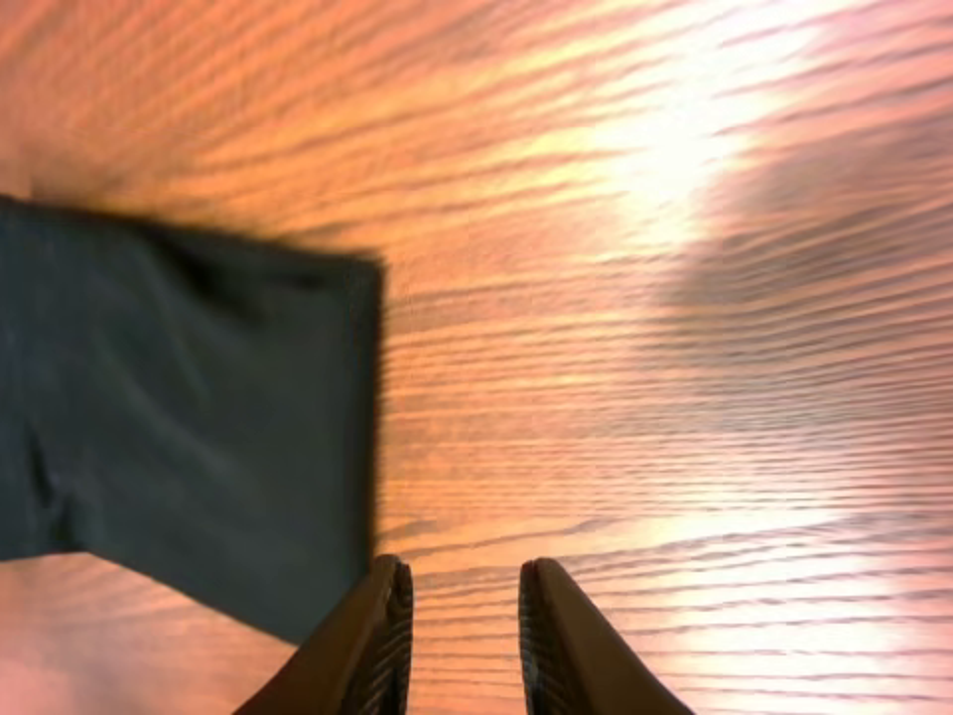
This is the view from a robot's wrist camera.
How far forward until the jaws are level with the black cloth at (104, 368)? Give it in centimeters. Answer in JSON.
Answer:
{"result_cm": 20.9}
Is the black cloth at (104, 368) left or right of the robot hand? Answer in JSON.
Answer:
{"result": "left"}
